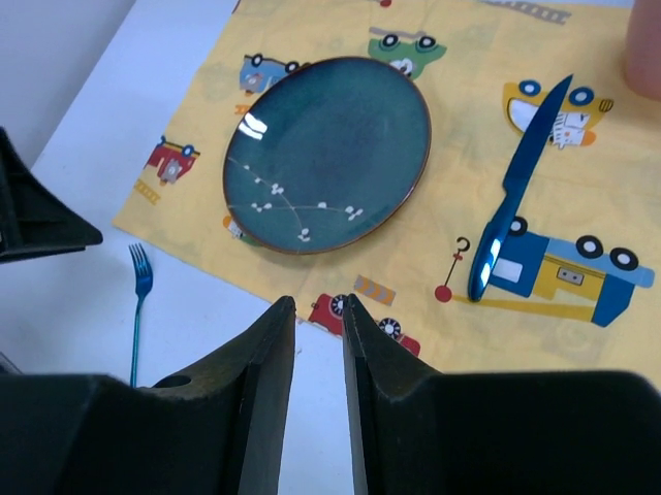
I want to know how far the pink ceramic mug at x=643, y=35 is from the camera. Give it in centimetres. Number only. 27.9
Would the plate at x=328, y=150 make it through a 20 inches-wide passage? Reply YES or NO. YES
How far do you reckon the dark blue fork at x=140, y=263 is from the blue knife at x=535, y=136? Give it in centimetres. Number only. 42.1
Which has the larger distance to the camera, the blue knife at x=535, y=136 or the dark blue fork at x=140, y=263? dark blue fork
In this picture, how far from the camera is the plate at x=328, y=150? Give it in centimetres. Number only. 40.9
